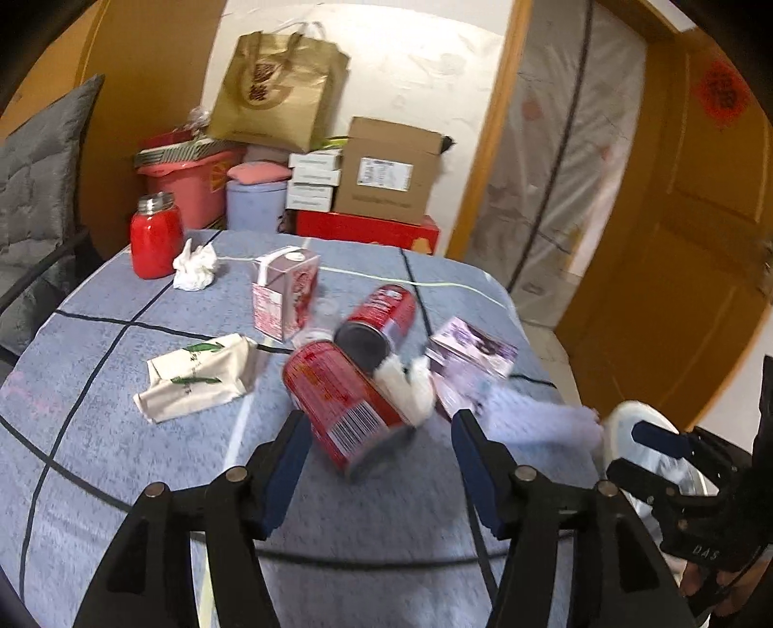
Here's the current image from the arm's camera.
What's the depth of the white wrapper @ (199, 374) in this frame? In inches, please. Looking through the camera, the white wrapper @ (199, 374) is about 6.3 inches away.
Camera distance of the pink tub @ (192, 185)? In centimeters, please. The distance between the lens and the pink tub @ (192, 185) is 56.0 centimeters.
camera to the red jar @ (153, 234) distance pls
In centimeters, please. Seen from the camera, the red jar @ (153, 234) lies at a depth of 26.9 centimeters.
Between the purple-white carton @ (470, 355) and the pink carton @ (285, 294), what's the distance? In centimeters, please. The distance separating the purple-white carton @ (470, 355) and the pink carton @ (285, 294) is roughly 15.8 centimeters.
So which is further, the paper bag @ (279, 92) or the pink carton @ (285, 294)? Seen from the camera, of the paper bag @ (279, 92) and the pink carton @ (285, 294) the further one is the paper bag.
